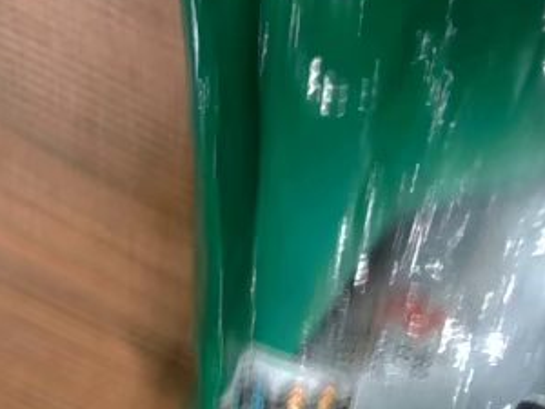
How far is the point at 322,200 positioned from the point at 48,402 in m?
0.10

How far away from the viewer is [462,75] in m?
0.09

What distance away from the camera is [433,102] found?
0.292 feet

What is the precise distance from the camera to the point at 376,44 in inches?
3.38

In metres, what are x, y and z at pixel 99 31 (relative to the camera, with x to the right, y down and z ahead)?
(-0.029, -0.029, 0.096)

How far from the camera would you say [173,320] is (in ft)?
0.43

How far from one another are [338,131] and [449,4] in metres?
0.02

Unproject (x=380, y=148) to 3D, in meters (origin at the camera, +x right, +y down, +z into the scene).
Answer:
(0.017, -0.009, 0.094)

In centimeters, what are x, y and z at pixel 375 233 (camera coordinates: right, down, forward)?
(1.7, 0.5, 10.2)

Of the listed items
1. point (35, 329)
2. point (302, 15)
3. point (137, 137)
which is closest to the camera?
point (302, 15)

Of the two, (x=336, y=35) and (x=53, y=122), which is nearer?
(x=336, y=35)

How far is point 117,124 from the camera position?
0.10 m

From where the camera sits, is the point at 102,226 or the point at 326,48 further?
the point at 102,226

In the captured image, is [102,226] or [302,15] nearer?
[302,15]

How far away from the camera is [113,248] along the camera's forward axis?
0.398ft

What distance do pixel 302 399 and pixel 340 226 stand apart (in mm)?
49

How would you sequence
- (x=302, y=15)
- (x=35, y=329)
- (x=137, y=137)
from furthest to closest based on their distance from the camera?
(x=35, y=329) > (x=137, y=137) > (x=302, y=15)

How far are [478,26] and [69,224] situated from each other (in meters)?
0.08

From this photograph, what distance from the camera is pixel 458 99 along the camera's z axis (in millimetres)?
88

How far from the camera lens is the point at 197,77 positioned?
3.77 inches

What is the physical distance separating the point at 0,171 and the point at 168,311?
4.6cm

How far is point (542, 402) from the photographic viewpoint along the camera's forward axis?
12.3cm

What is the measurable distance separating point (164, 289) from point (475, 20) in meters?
0.08
